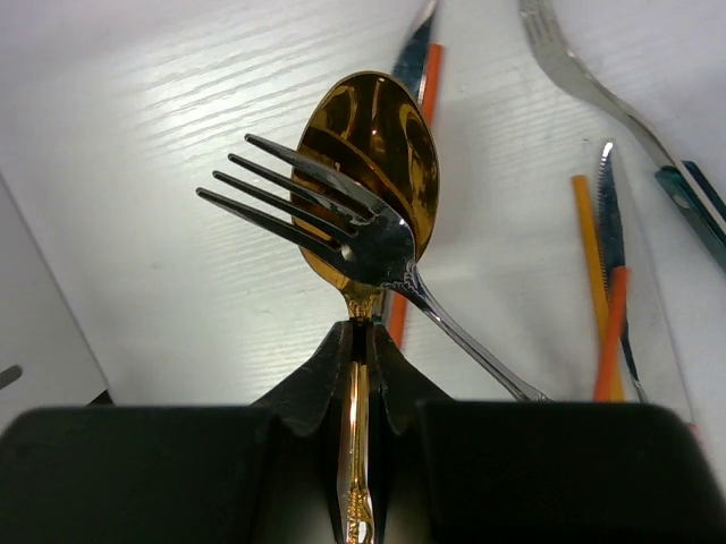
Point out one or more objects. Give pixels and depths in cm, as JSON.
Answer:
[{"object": "gold spoon", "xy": [370, 135], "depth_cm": 12.7}, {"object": "silver fork", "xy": [339, 226], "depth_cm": 12.3}]

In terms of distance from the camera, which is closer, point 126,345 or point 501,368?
point 501,368

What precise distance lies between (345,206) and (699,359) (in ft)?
0.510

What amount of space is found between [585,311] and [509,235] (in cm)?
4.3

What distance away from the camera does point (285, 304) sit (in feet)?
0.642

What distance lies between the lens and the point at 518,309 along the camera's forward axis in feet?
0.586

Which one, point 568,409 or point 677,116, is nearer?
point 568,409

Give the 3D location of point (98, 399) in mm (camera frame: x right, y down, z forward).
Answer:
(-130, 65, 221)

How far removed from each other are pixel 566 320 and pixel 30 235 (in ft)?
0.784

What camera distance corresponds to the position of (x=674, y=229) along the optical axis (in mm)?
159

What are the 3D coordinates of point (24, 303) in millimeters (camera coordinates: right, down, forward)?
(-148, 15, 195)

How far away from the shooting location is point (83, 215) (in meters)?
0.199

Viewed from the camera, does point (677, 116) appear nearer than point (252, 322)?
Yes

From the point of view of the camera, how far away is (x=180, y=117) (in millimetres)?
177

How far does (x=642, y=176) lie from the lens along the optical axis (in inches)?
6.09

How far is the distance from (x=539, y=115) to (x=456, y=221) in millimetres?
47

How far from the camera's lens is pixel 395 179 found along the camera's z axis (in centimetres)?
13.0

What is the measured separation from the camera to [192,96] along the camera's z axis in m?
0.173
